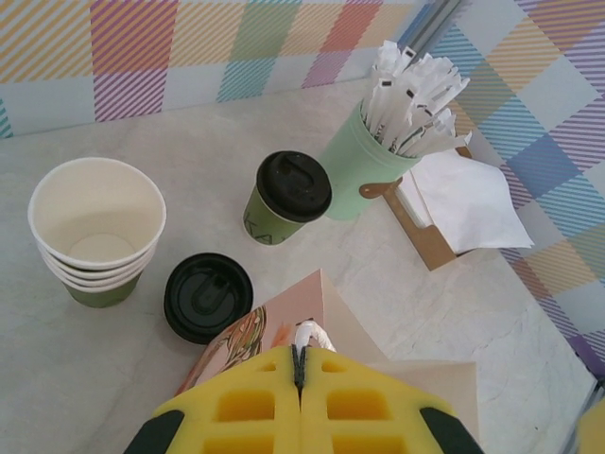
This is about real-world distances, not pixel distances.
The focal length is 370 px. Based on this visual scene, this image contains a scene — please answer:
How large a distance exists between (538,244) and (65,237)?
77.1cm

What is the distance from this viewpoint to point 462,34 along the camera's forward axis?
2.254 ft

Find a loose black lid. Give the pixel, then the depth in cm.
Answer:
(209, 296), 39.1 cm

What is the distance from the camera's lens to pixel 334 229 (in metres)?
0.55

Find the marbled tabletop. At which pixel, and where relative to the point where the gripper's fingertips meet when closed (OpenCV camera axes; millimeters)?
(190,142), offset (-149, -155, 423)

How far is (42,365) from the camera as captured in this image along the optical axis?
0.34 m

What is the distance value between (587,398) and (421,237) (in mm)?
391

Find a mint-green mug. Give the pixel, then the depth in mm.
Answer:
[364,170], 468 mm

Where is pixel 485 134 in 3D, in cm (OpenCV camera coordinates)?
(36.7, -18.2, 71.8)

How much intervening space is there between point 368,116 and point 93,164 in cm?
28.9

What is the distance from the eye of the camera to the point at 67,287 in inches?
12.63

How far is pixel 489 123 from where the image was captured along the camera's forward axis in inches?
27.73

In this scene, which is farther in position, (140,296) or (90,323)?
(140,296)

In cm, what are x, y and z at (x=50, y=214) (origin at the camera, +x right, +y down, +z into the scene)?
(-18.3, -1.0, 27.3)

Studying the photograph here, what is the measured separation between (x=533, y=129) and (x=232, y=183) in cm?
54.0

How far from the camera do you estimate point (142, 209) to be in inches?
12.13

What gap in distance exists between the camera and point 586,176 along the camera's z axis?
2.025ft

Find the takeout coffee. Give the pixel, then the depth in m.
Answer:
(288,198), 0.387 m

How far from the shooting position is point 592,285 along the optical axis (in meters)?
0.66

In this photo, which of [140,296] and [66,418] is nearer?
[66,418]

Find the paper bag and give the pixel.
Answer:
(285,317)

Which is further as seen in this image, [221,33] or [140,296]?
[221,33]
